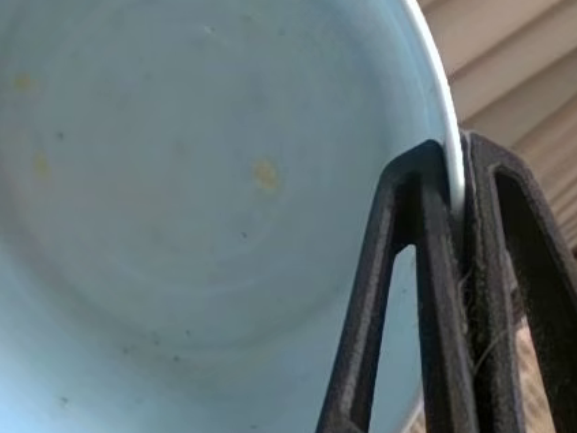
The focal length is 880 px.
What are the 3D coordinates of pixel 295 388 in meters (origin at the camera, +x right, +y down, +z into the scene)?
(0.002, 0.035, 0.178)

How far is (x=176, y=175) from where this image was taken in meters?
0.189

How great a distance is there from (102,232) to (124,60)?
3.8cm

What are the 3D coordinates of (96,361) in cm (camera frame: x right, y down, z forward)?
(-4.1, 3.1, 19.4)

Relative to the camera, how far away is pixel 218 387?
19.0 cm

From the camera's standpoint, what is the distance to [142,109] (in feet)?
0.611

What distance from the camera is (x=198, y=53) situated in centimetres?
17.7

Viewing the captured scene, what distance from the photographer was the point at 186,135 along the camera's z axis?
0.185m

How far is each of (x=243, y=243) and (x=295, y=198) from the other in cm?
1.7

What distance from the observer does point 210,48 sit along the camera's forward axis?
0.573ft

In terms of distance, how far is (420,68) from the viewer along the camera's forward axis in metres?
0.130

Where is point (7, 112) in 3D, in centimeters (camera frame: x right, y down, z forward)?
(-5.8, -2.2, 19.0)

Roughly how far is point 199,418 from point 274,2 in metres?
0.087

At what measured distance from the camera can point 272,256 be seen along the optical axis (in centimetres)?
18.5

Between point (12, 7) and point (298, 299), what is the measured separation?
0.082 m

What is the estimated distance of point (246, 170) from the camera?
0.599ft
